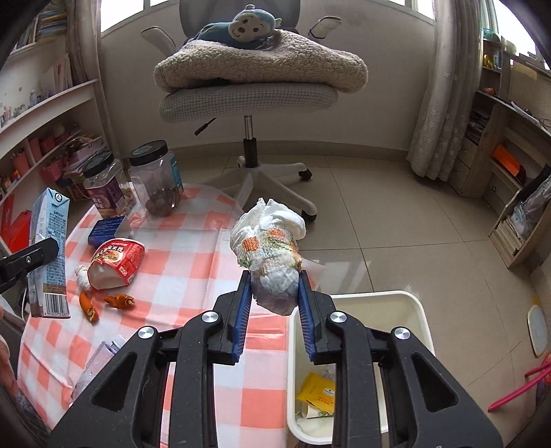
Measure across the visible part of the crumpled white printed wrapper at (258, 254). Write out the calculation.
True span: about 3.8 cm
Endpoints: (234, 252), (302, 260)
Span in pixels = sqrt((302 - 234)^2 + (260 - 252)^2) = 68 px
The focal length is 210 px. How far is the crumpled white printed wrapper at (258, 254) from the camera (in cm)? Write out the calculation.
Distance = focal length * true span / span in pixels = 210 * 3.8 / 68 = 11.7 cm
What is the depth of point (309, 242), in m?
0.747
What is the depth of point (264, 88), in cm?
40.8
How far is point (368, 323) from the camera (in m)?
0.333
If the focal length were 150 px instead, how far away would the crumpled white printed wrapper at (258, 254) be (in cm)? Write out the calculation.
Distance = focal length * true span / span in pixels = 150 * 3.8 / 68 = 8.4 cm
